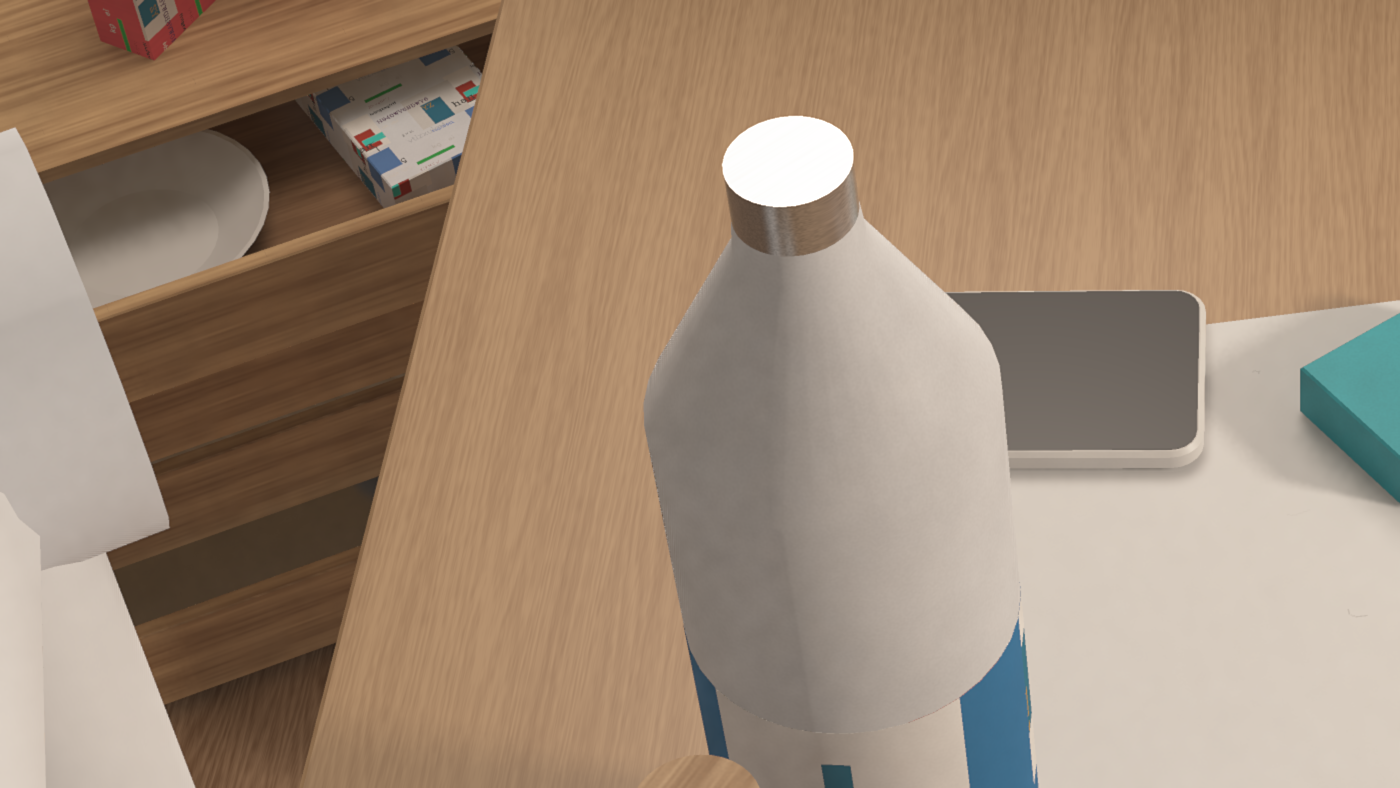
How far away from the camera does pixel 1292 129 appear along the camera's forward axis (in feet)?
4.103

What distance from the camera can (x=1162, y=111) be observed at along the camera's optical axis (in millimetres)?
1265

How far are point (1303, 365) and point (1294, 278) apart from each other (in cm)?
4.1

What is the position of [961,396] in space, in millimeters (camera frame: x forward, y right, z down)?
(847, 62, 1)

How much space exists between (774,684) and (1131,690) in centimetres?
23.2

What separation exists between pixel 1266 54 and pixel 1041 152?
9.3 centimetres

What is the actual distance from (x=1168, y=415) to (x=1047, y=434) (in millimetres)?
40

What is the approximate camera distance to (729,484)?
33.17 inches

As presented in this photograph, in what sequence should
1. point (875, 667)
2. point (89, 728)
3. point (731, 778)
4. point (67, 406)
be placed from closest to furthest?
point (67, 406) → point (89, 728) → point (731, 778) → point (875, 667)

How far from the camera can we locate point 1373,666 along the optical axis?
3.555 feet

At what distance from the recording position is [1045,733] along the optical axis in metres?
1.082

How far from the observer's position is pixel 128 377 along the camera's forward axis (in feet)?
6.574

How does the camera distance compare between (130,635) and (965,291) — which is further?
(965,291)

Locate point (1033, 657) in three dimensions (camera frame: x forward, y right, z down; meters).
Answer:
(1.102, 0.103, 0.082)

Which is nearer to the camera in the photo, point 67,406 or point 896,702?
point 67,406

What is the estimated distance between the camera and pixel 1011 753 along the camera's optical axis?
936 mm

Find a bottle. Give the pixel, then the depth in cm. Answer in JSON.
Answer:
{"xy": [839, 496], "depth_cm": 83.6}

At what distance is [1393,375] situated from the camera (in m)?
1.135
